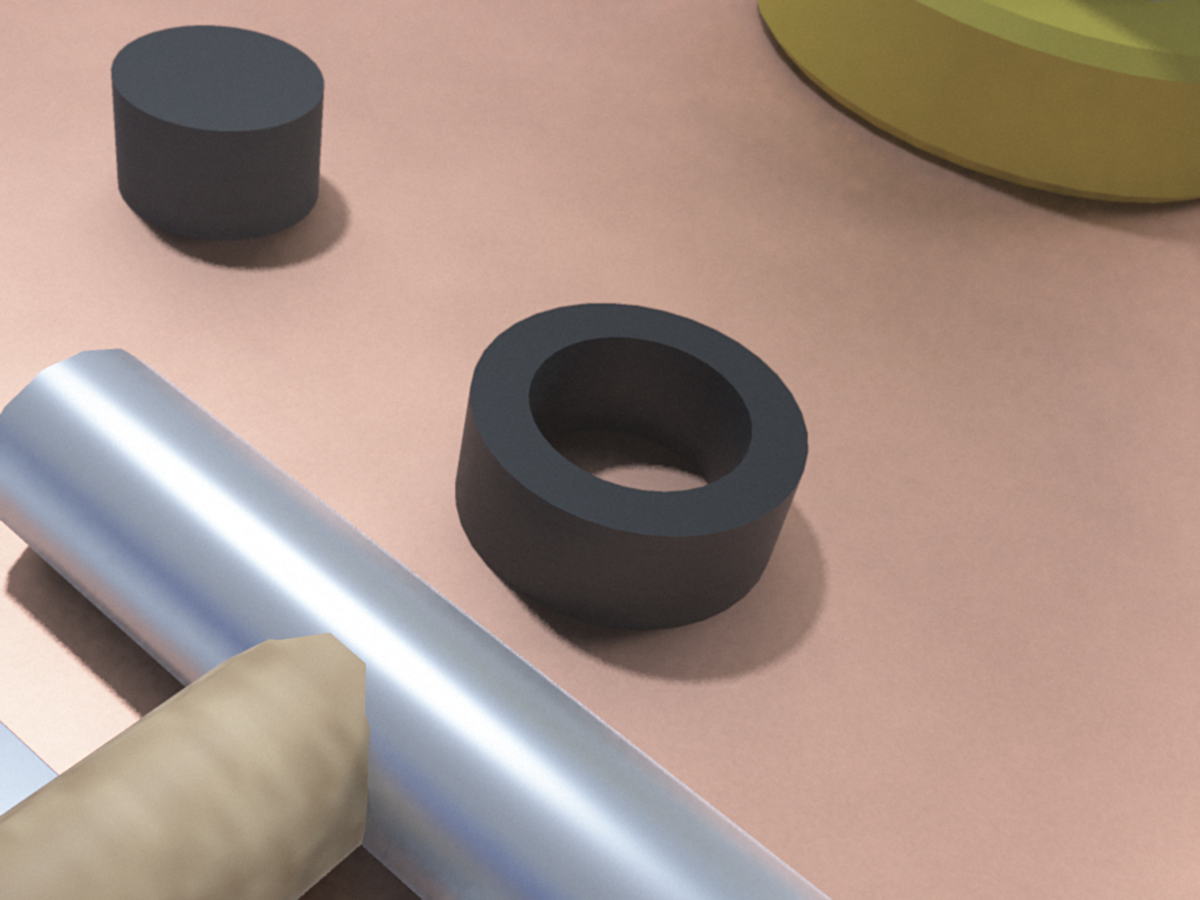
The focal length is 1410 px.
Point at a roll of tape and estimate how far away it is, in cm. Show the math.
Pixel: (607, 527)
Edge pixels: (463, 434), (792, 500)
Size in pixels = sqrt((792 - 463)**2 + (500 - 434)**2) = 336 px
True size ~ 4.5 cm
Depth = focal length * true size / size in pixels = 1410 * 4.5 / 336 = 18.9 cm
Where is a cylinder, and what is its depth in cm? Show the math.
Pixel: (217, 131)
Edge pixels: (114, 133), (321, 133)
Size in pixels = 321 - 114 = 207 px
True size ~ 3.4 cm
Depth = focal length * true size / size in pixels = 1410 * 3.4 / 207 = 23.2 cm
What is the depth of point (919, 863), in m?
0.174
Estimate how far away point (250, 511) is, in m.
0.160
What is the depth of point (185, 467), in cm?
16.4
